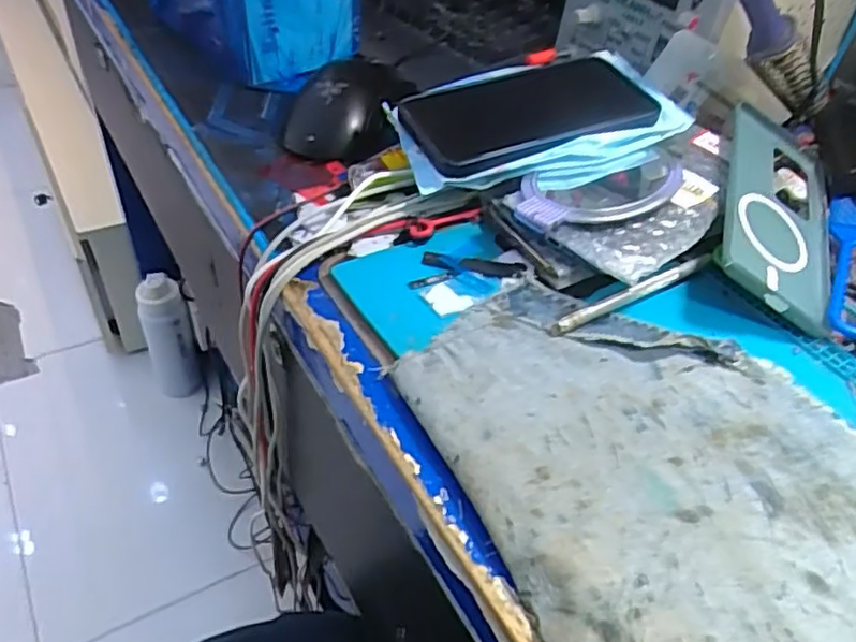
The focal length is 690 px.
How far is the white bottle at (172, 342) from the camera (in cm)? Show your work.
Edges: (151, 273), (187, 396)
Real span across the view ≈ 23.3 cm
Span in pixels = √((187 − 151)² + (396 − 273)²) = 128 px
Distance from the camera = focal length × real span / span in pixels = 690 × 23.3 / 128 = 125.6 cm
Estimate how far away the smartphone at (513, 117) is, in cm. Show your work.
Edges: (415, 143), (636, 83)
Real span across the view ≈ 15.0 cm
Span in pixels = √((636 − 415)² + (143 − 83)²) = 229 px
Distance from the camera = focal length × real span / span in pixels = 690 × 15.0 / 229 = 45.2 cm
